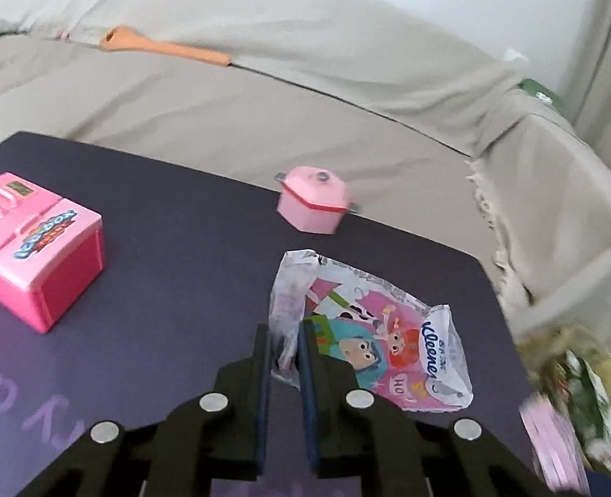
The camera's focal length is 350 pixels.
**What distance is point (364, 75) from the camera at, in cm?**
78.0

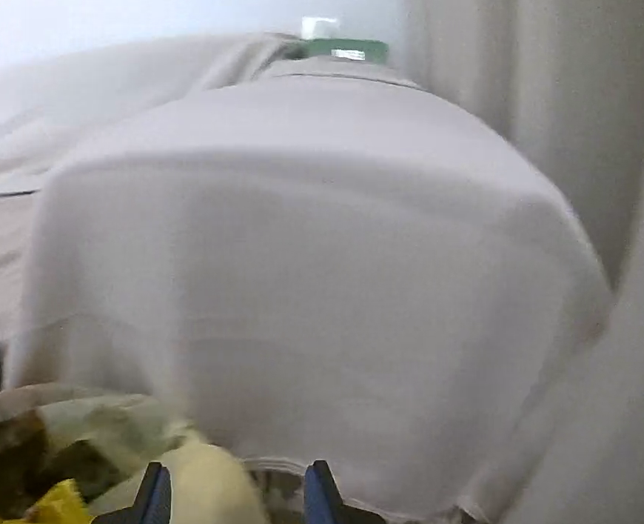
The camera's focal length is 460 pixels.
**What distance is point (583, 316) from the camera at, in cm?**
19.4

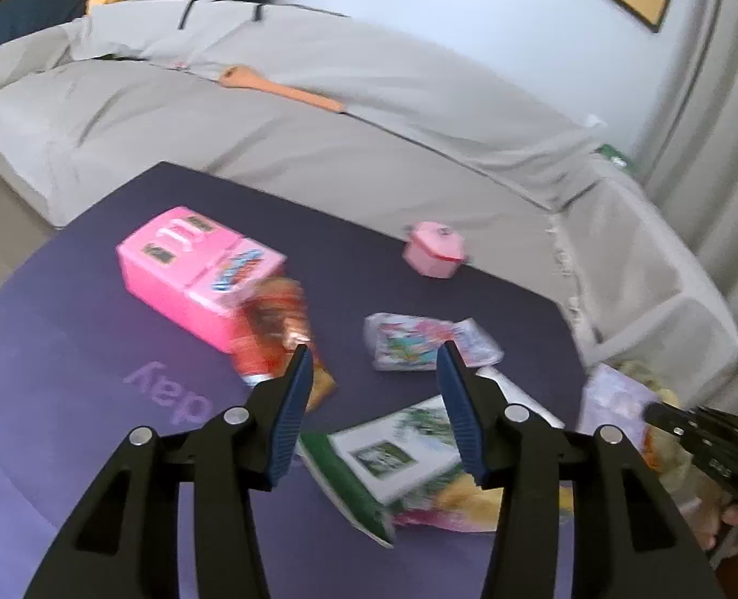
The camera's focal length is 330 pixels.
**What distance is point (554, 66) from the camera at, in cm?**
77.0

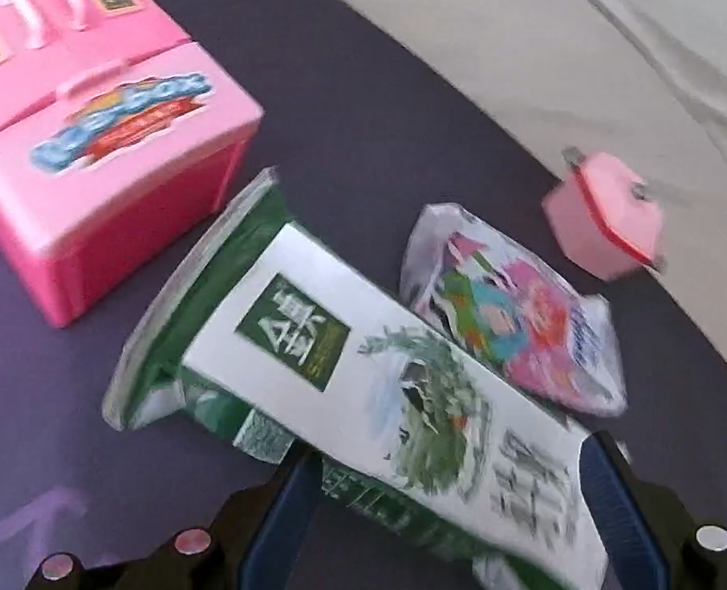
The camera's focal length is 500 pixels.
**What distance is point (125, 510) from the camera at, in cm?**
10.9

